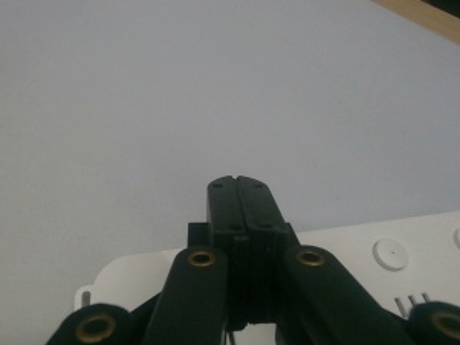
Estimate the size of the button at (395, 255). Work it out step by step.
True size ≈ 1.5 cm
Endpoints: (375, 255), (407, 255)
Size in the image = 407 − 375 = 32 px
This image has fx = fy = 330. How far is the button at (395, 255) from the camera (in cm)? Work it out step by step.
Depth = focal length × true size ÷ size in the image = 330 × 1.5 ÷ 32 = 15.5 cm
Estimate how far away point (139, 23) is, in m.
0.294
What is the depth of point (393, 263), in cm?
14.4
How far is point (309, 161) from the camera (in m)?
0.216
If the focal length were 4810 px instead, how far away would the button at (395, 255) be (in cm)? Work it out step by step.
Depth = focal length × true size ÷ size in the image = 4810 × 1.5 ÷ 32 = 225.5 cm
